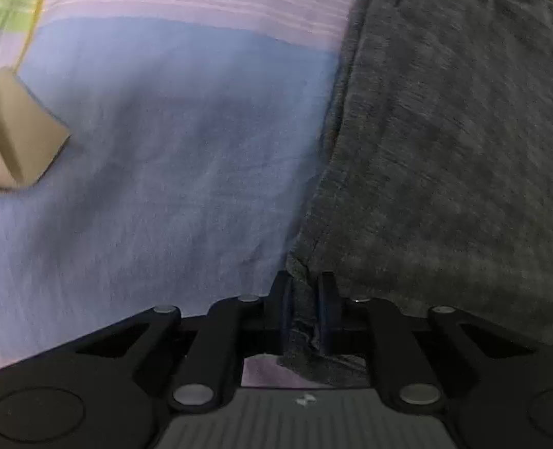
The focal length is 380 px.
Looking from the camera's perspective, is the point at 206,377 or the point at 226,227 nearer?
the point at 206,377

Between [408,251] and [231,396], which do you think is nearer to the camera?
[231,396]

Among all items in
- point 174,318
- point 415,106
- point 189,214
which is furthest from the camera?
point 415,106

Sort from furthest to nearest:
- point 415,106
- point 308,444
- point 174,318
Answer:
point 415,106 → point 174,318 → point 308,444

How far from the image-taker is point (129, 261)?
0.115m

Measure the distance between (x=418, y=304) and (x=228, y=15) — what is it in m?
0.139

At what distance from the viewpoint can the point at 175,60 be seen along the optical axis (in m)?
0.129

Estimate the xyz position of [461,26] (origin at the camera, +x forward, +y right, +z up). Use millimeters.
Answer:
(173, 101, 109)

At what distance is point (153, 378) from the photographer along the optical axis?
7.3 cm

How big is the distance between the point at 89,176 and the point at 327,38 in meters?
0.115

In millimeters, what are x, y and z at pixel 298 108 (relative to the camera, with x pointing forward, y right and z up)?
(143, 8, 45)

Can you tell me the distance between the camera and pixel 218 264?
0.411ft

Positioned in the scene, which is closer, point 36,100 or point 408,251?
point 36,100

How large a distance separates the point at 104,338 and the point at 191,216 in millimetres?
55

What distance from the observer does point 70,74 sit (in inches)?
4.51

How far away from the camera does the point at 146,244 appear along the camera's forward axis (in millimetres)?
118

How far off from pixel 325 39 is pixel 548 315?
175mm

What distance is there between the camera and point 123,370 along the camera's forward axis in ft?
0.219

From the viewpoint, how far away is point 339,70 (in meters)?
0.154

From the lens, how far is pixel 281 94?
14.2 cm

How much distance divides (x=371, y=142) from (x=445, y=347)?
9.4cm

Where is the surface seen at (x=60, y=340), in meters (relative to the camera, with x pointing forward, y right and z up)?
(0.102, -0.068, -0.037)

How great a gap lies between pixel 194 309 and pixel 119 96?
0.076m
